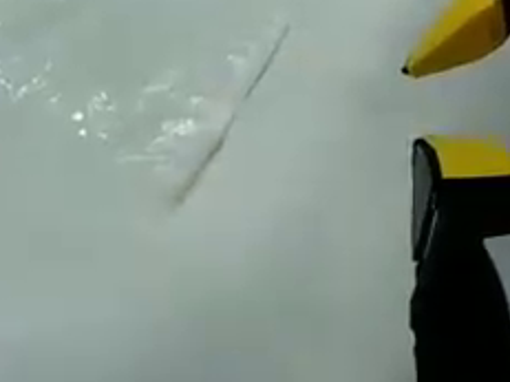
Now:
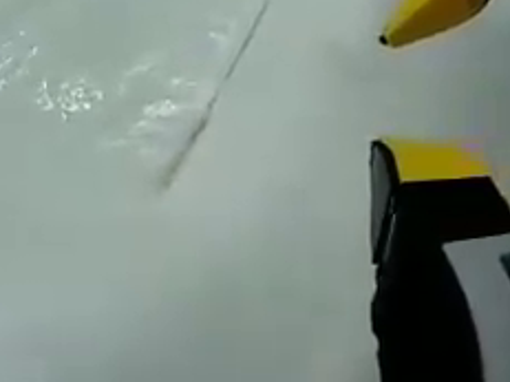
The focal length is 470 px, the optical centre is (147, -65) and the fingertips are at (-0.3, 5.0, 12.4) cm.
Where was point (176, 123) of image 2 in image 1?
[192, 142]
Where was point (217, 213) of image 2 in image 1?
[230, 231]
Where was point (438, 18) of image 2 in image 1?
[460, 51]
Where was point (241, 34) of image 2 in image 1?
[261, 58]
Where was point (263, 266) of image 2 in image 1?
[275, 283]
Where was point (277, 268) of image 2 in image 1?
[288, 285]
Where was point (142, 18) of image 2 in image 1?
[162, 37]
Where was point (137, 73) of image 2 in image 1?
[156, 91]
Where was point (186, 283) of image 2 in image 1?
[196, 298]
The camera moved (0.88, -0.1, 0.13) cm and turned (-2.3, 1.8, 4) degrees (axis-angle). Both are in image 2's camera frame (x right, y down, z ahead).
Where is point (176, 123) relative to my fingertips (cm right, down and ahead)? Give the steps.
Same point in image 1: (192, 142)
Lens distortion: too large to triangulate
Estimated depth ≈ 22.7 cm
Right of the camera ≈ 1.5 cm
Down from the camera ≈ 9.6 cm
Offset = (right, down, depth) - fingertips = (1.5, 9.6, 22.7) - (-0.3, 5.0, 12.4) = (1.8, 4.6, 10.3) cm
Would closing now pinch that exact spot? no
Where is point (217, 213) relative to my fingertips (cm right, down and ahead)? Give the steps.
Same point in image 1: (230, 231)
Lens distortion: too large to triangulate
Estimated depth ≈ 17.2 cm
Right of the camera ≈ 2.9 cm
Down from the camera ≈ 11.7 cm
Offset = (right, down, depth) - fingertips = (2.9, 11.7, 17.2) - (-0.3, 5.0, 12.4) = (3.2, 6.7, 4.8) cm
Would closing now pinch that exact spot? no
